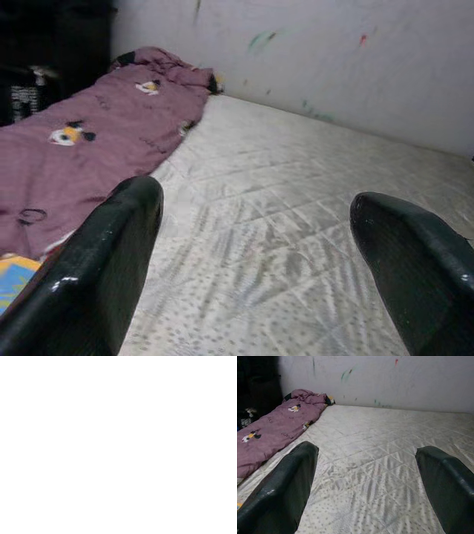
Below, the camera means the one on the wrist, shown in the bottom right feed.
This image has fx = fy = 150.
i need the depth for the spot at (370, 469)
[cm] roughly 68.1cm
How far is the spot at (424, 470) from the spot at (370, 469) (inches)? roughly 23.5in
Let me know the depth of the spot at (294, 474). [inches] roughly 2.6in
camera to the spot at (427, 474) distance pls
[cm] roughly 9.0cm
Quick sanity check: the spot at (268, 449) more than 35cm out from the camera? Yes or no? yes
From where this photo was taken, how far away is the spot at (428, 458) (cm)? roughly 8.7cm
